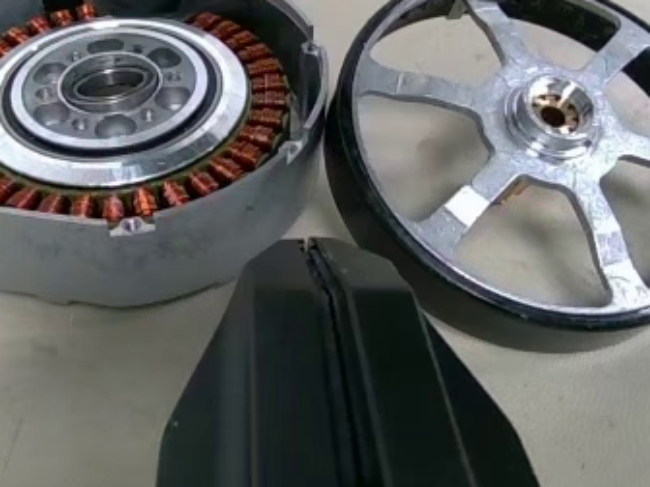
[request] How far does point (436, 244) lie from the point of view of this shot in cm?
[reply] 13.8 centimetres
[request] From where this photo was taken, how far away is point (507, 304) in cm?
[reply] 13.4 centimetres
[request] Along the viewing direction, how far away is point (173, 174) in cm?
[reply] 14.3 centimetres
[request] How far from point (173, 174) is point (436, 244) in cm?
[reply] 5.0 centimetres
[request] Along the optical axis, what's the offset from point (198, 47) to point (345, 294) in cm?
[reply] -9.1 centimetres
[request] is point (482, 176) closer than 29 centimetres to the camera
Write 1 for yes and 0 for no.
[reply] 1
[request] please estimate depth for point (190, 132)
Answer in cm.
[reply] 14.8 centimetres
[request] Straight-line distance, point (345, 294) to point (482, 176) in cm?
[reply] 8.0 centimetres
